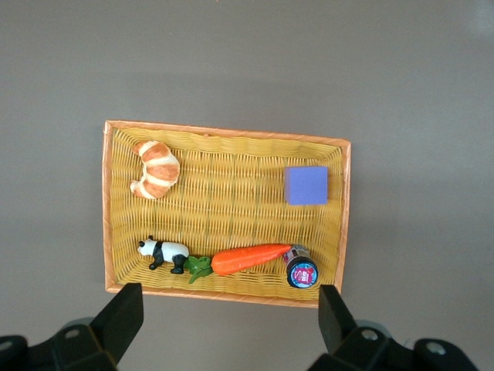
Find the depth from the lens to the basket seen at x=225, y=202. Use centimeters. 54.4 centimeters.
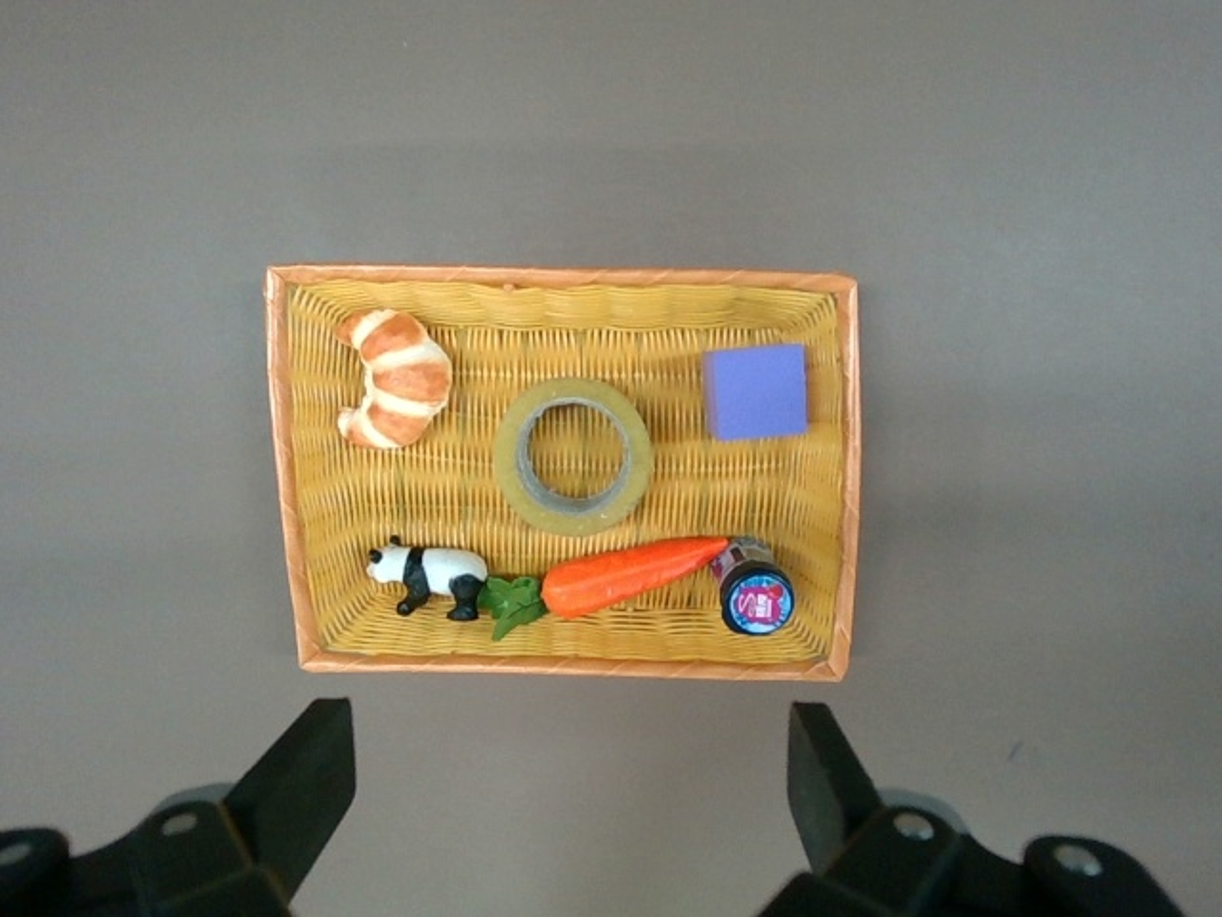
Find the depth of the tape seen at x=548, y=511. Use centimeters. 52.3 centimeters.
